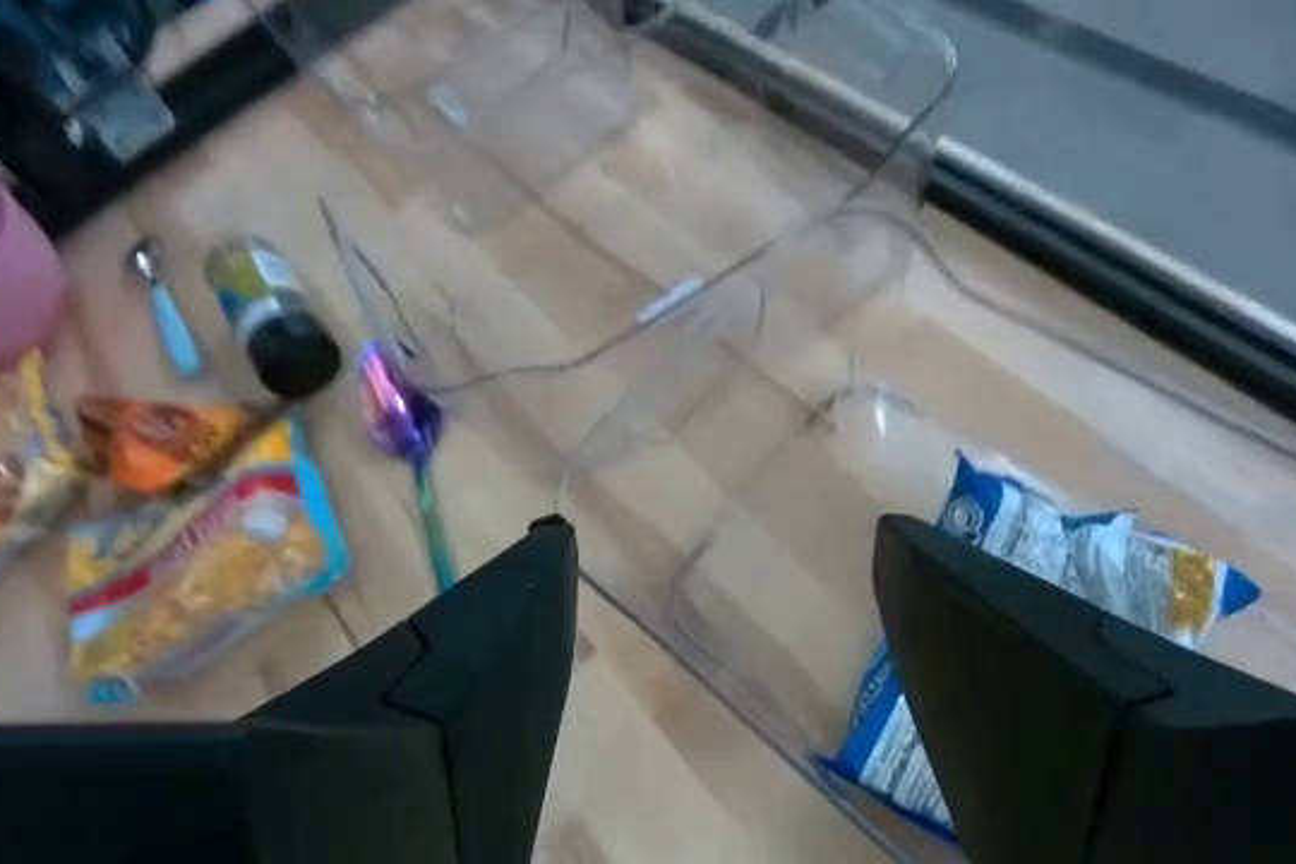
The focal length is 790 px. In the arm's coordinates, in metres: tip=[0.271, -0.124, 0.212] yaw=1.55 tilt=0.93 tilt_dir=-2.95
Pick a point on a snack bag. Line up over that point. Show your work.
Snack bag: at (186, 567)
Spot straight below the gripper: (854, 758)
Gap right in the image ≈ -0.279 m
Gap up in the image ≈ 0.082 m
Image right, in the arm's axes = (cos(yaw), sin(yaw)) = (cos(1.55), sin(1.55)) = (0.021, 1.000)
Image up, in the arm's axes = (-sin(yaw), cos(yaw)) = (-1.000, 0.021)
Move = gap right × image right + gap up × image up = -0.279 × (0.021, 1.000) + 0.082 × (-1.000, 0.021) = (-0.088, -0.277) m
Goal = tip + move = (0.271, -0.124) + (-0.088, -0.277) = (0.183, -0.401) m
Distance to move = √((-0.088)² + (-0.277)²) = 0.291 m
Already lined up (within 0.02 m)? 0.291 ≥ 0.02, so no
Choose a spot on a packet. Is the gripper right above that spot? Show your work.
Packet: at (1119, 565)
Spot straight below the gripper: (854, 758)
Gap right in the image ≈ 0.096 m
Gap up in the image ≈ 0.056 m
Image right, in the arm's axes = (cos(yaw), sin(yaw)) = (cos(1.55), sin(1.55)) = (0.021, 1.000)
Image up, in the arm's axes = (-sin(yaw), cos(yaw)) = (-1.000, 0.021)
Move = gap right × image right + gap up × image up = 0.096 × (0.021, 1.000) + 0.056 × (-1.000, 0.021) = (-0.054, 0.097) m
Goal = tip + move = (0.271, -0.124) + (-0.054, 0.097) = (0.217, -0.027) m
Distance to move = √((-0.054)² + 0.097²) = 0.111 m
Lined up (within 0.02 m)? 0.111 ≥ 0.02, so no
